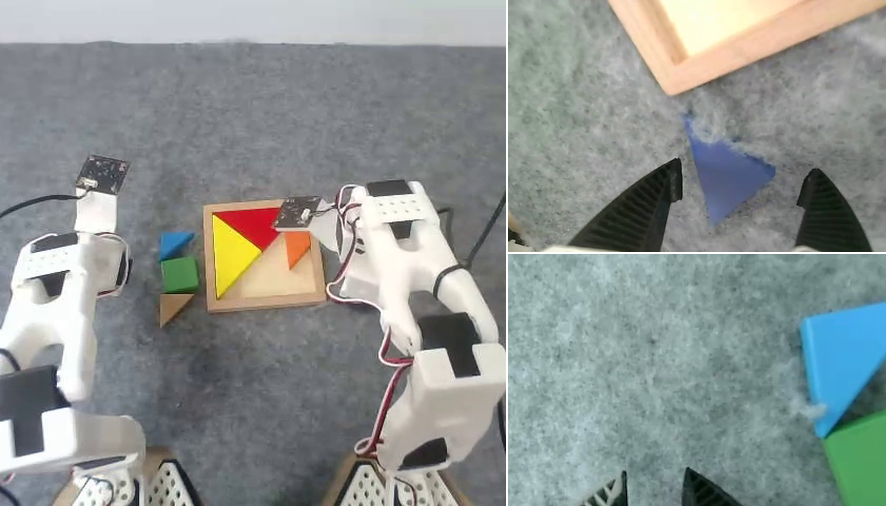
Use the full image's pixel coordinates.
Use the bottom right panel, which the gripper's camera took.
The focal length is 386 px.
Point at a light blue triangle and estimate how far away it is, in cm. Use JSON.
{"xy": [851, 353], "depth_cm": 10.6}
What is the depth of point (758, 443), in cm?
12.3
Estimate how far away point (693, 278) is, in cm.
11.6
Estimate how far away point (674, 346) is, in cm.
12.0
